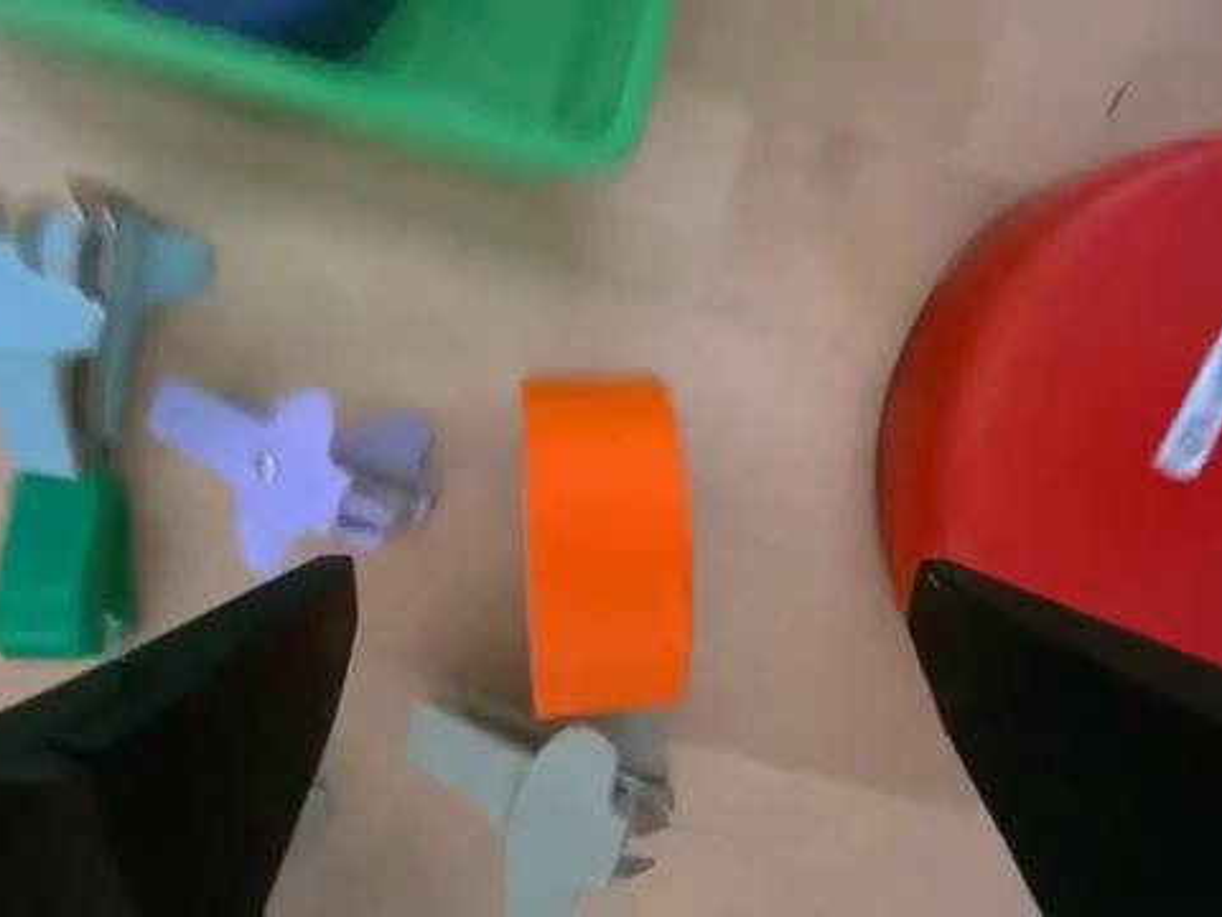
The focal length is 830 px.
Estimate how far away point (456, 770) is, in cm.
15.8
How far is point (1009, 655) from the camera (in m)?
0.086
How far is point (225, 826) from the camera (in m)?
0.074
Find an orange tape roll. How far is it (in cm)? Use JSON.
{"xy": [607, 482], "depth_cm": 12.6}
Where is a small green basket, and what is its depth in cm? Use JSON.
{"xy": [505, 85], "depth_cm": 17.9}
